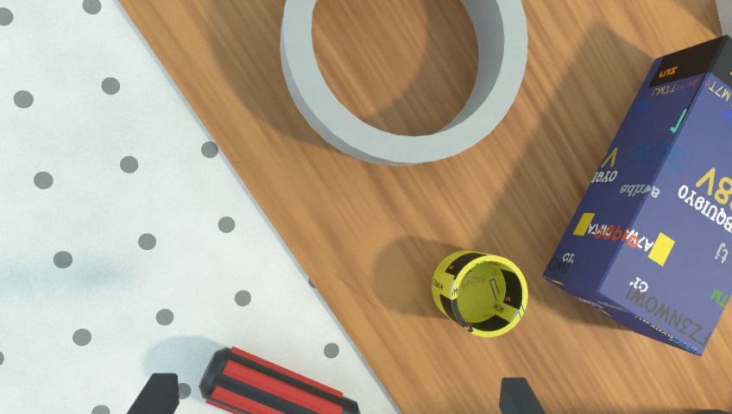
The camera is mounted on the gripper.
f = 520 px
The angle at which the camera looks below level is 78 deg.
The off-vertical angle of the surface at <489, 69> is 0 deg.
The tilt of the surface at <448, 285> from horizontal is 90 deg.
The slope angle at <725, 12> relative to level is 90 deg.
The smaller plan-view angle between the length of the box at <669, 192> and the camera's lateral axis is 60 deg.
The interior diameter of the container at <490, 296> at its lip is 1 inch.
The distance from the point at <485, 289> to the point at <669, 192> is 3 inches.
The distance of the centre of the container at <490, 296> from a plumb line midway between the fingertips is 3 inches.
